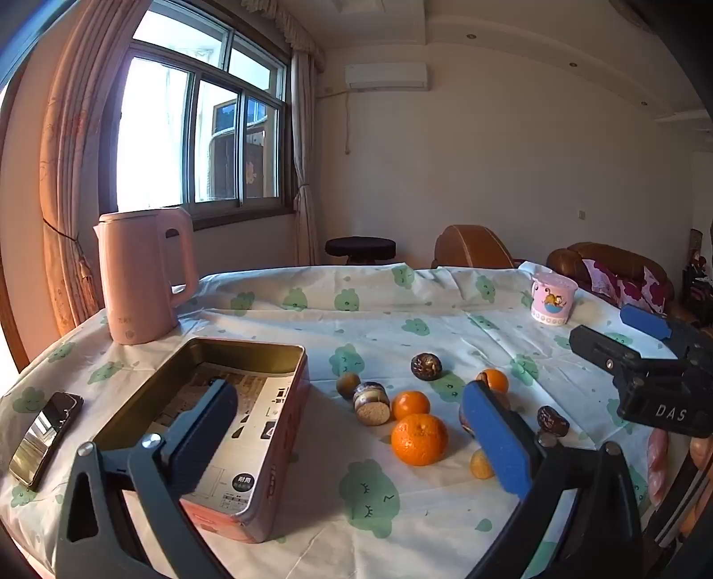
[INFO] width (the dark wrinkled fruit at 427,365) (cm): 4
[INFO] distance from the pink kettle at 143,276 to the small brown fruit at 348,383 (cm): 36
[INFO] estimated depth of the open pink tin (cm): 19
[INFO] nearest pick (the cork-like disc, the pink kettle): cork-like disc
